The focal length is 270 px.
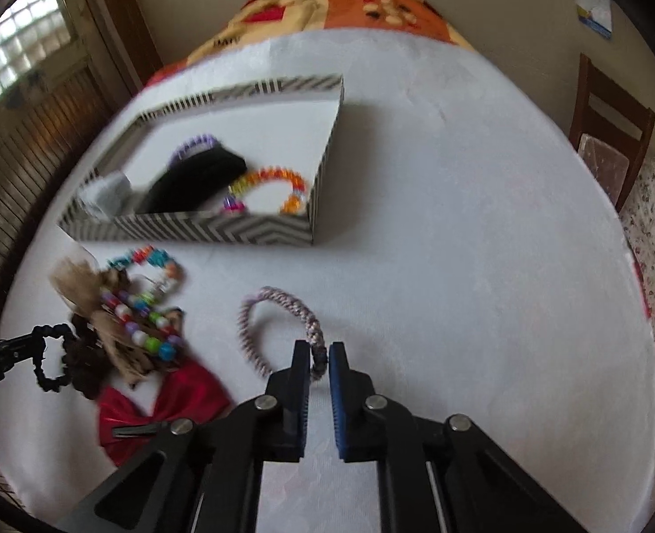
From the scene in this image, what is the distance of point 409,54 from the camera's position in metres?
0.302

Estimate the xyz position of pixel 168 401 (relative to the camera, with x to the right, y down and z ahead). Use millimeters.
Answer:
(-98, 83, 133)

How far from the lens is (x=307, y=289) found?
17.4 cm

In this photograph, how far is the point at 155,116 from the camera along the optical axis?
32.0 cm

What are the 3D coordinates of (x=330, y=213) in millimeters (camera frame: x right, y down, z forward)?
(2, -40, 204)

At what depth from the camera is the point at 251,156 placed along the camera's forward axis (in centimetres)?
25.1

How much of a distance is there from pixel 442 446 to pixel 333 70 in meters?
0.408

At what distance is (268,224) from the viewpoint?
0.172 meters

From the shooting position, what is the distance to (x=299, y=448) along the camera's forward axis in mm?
64

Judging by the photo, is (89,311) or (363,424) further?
(89,311)

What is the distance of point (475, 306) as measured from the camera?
0.157 m

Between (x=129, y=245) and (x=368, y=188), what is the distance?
229 millimetres

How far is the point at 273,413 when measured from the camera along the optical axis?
7.3cm

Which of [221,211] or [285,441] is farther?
[221,211]

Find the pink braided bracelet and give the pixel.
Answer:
(278, 322)

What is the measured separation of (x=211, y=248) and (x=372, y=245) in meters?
0.122

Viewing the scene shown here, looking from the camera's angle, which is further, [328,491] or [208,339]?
[208,339]

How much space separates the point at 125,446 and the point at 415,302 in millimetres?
212
